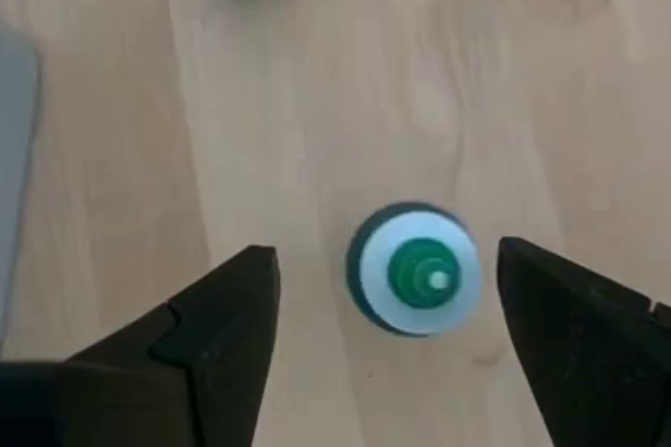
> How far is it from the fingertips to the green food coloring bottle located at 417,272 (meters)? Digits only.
0.007
